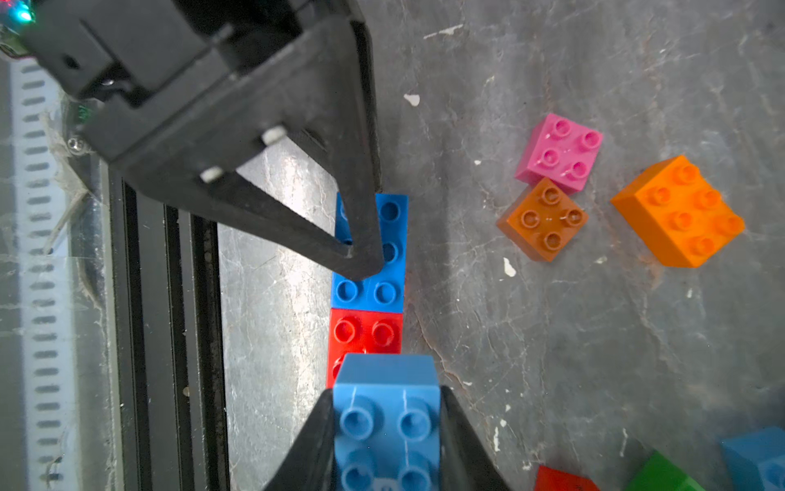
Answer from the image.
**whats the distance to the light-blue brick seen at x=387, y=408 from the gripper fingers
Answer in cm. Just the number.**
1.7

